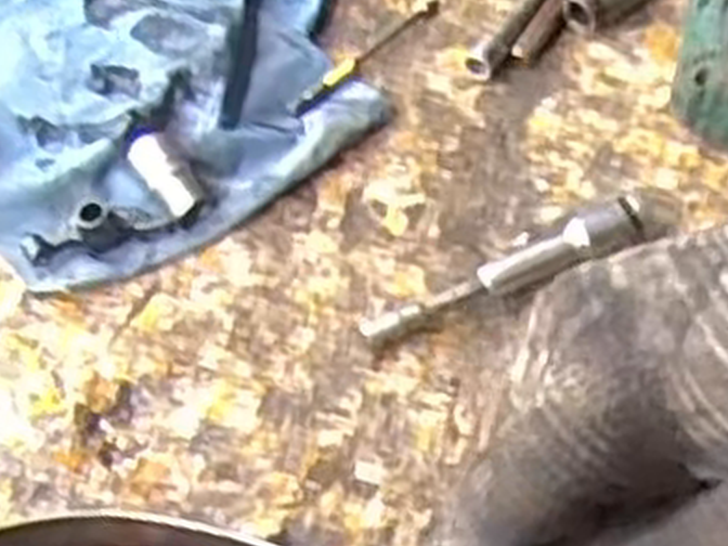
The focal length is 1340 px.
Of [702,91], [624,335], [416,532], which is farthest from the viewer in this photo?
[702,91]

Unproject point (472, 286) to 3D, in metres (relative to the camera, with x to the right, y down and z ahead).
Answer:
(0.045, 0.006, 0.555)

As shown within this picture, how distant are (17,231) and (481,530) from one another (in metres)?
0.324

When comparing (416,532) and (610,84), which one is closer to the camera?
(416,532)

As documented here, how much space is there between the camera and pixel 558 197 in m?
0.591

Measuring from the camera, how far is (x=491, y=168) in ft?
1.969

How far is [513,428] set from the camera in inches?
11.84

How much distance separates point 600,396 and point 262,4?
1.302ft

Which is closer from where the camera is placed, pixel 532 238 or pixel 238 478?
pixel 238 478

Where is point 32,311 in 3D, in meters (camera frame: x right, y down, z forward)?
(-0.137, 0.016, 0.554)

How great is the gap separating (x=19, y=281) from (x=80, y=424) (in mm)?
71

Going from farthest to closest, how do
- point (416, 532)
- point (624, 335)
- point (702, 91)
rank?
point (702, 91)
point (416, 532)
point (624, 335)

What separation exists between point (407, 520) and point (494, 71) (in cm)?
22.1

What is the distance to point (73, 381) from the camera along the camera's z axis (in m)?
0.540

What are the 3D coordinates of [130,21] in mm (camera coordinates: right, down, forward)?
(-108, -117, 616)

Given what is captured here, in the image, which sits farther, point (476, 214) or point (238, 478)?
point (476, 214)

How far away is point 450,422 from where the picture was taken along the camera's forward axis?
537 mm

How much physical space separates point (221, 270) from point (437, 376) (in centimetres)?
10.2

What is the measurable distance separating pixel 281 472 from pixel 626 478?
252mm

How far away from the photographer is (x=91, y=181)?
57.4cm

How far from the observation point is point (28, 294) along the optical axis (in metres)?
0.557

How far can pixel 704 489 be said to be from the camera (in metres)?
0.293

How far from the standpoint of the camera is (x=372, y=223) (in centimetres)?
58.3
